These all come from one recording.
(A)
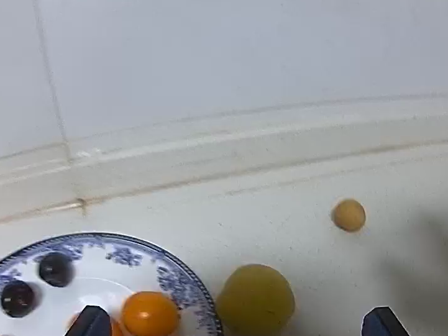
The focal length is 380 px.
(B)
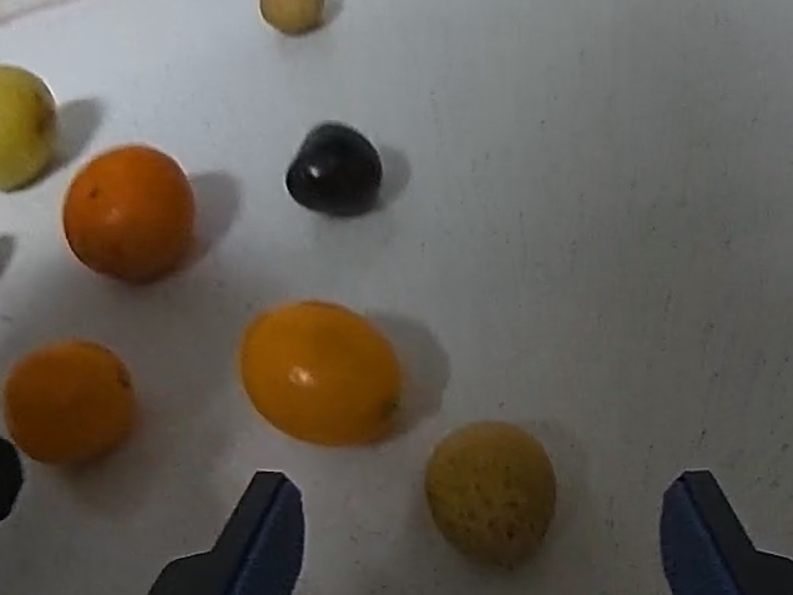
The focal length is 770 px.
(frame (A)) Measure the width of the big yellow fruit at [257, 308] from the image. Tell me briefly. roughly 4.7 cm
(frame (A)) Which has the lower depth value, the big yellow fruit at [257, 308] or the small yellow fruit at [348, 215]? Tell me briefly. The big yellow fruit, I think.
